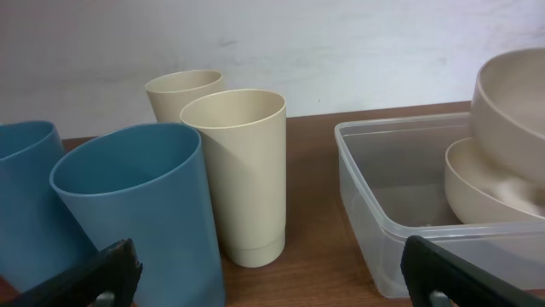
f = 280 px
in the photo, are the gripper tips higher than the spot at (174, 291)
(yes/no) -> yes
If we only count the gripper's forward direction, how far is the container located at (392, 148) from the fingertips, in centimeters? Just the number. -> 25.8
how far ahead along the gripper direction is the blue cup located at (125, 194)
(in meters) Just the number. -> 0.060
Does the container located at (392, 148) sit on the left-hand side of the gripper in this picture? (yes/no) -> no
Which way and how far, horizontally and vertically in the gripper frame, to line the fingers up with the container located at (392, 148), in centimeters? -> right: 15.6 / down: 8.1
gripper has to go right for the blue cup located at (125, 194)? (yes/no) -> no
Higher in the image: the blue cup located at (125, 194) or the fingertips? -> the blue cup located at (125, 194)
